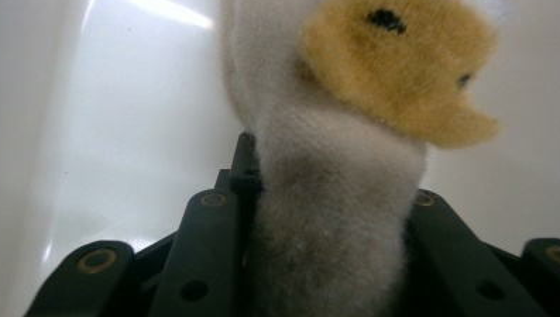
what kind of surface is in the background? a shiny white surface
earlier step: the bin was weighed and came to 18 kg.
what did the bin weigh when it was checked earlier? it weighed 18 kg.
Which one is farther, camera-wise: the plush toy @ (332, 203) or pixel (145, 143)? Format: JSON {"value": "pixel (145, 143)"}
How far does the plush toy @ (332, 203) sit from pixel (43, 145) in cm? Format: JSON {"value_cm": 12.6}
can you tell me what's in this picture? a soft, fuzzy beige item with a yellow felt-like face on it is between the dark jaws of a gripper, over a shiny white surface.
which one closer to camera, pixel (540, 102) or pixel (366, 305)? Format: JSON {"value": "pixel (366, 305)"}
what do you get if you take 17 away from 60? 43
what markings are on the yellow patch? it has small dark marks that look like eyes.
Find the depth of pixel (181, 104). Report lengths in cm. Format: JSON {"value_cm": 14.0}
